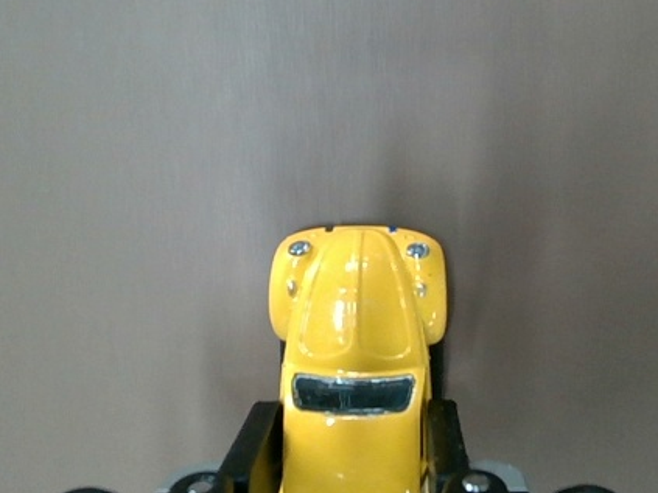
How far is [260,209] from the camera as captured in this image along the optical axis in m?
0.174

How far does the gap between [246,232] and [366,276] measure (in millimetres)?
41

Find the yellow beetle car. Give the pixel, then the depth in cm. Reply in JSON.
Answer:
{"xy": [352, 409], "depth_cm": 14.9}

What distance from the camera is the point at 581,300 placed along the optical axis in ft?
0.550

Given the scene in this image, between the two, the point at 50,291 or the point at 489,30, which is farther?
the point at 50,291

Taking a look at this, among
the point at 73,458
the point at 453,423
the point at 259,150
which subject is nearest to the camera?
the point at 453,423

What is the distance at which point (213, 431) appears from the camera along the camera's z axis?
186 mm

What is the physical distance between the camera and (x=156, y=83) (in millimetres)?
172

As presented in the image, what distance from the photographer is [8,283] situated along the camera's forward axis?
0.610ft

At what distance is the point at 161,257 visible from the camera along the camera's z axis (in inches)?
7.07

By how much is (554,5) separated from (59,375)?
178 millimetres

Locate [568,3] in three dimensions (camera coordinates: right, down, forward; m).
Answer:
(0.066, -0.067, 0.156)

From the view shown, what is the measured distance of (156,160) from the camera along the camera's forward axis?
0.175 metres

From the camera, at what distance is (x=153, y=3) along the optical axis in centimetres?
16.9

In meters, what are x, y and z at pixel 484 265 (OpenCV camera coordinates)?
(0.044, 0.005, 0.169)

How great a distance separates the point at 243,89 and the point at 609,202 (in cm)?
10.8

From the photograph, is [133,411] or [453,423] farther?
[133,411]

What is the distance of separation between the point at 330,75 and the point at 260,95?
2.0cm
